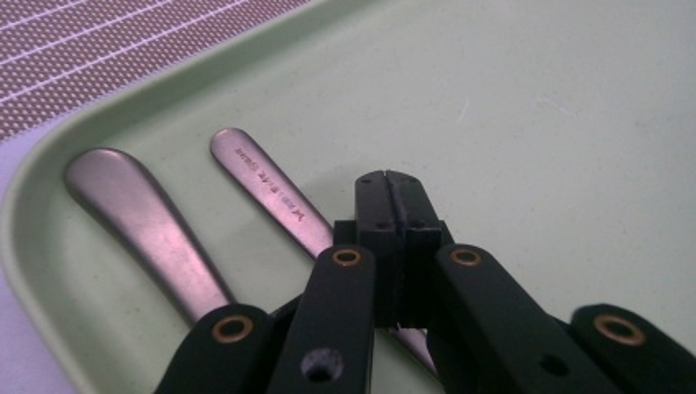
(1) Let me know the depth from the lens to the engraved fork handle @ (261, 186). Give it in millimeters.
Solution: 110
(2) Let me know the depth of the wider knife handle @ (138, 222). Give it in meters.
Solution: 0.093
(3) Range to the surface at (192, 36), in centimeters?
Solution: 12.9
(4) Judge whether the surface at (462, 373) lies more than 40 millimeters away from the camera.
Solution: Yes.
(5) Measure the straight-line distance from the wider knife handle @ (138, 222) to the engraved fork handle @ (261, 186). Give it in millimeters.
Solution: 35
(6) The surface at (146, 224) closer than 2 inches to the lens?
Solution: No.
